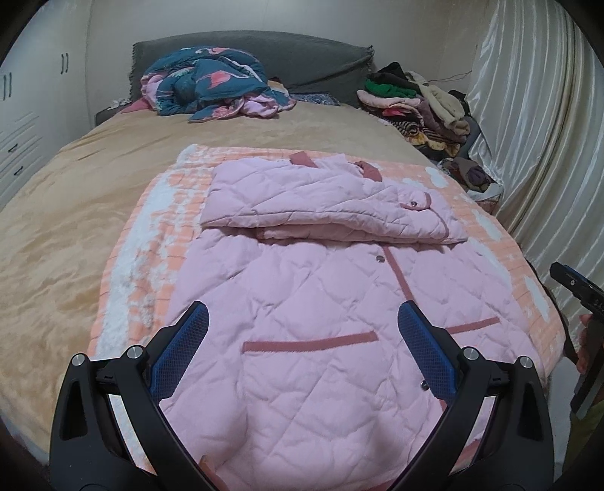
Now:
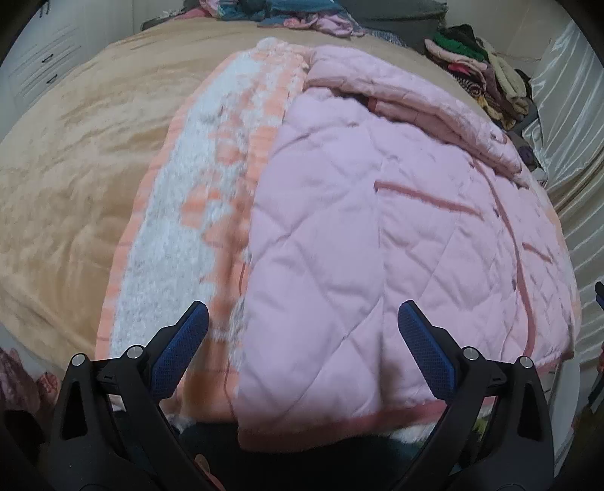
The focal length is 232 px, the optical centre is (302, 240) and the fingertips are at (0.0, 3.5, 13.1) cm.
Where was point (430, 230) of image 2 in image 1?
[290, 384]
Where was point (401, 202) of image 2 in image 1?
[264, 362]
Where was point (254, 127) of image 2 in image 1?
[159, 287]
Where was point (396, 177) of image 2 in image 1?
[266, 331]
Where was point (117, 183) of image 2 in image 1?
[73, 346]
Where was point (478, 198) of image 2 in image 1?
[373, 311]
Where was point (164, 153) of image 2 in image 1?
[99, 321]
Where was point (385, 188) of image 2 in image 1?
[250, 350]
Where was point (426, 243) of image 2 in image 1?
[286, 395]
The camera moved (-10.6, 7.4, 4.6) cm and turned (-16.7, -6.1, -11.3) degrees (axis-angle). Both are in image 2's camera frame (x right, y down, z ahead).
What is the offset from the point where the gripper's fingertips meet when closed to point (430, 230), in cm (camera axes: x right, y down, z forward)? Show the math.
Same point in image 1: (290, 384)
Lens distortion: too large to triangulate
Estimated depth ≈ 15.8 cm
Right of the camera ≈ 9.8 cm
Down from the camera ≈ -0.7 cm
Offset = (right, down, depth) - fingertips = (9.8, -0.7, 15.8) - (0.0, 3.5, 13.1) = (9.8, -4.2, 2.7) cm
Would the fingertips close on that exact spot? no
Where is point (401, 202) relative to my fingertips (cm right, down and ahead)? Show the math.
Same point in image 1: (264, 362)
Lens distortion: too large to triangulate
Estimated depth ≈ 16.7 cm
Right of the camera ≈ 7.7 cm
Down from the camera ≈ -2.9 cm
Offset = (right, down, depth) - fingertips = (7.7, -2.9, 16.7) - (0.0, 3.5, 13.1) = (7.7, -6.4, 3.6) cm
Would the fingertips close on that exact spot? no
